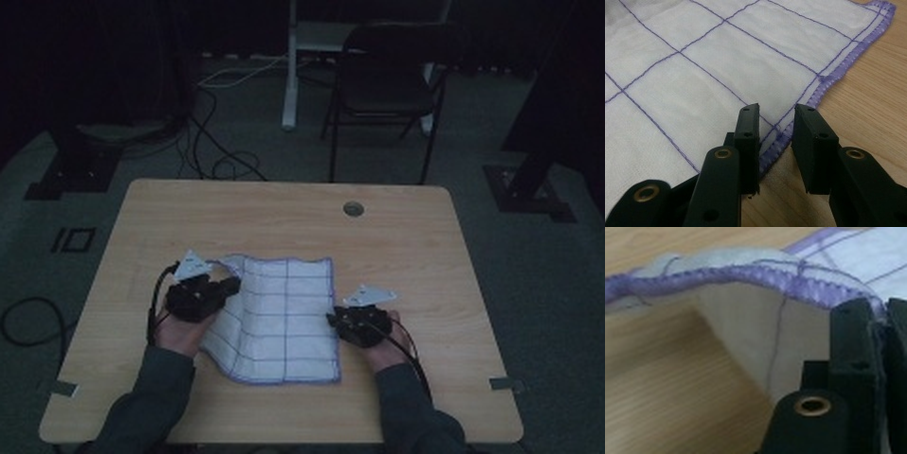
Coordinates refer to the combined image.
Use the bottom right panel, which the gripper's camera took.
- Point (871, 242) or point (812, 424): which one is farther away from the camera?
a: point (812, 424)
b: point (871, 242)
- b
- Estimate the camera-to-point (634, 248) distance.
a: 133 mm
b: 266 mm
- b
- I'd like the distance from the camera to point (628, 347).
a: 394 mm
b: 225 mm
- b
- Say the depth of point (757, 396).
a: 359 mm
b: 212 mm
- b
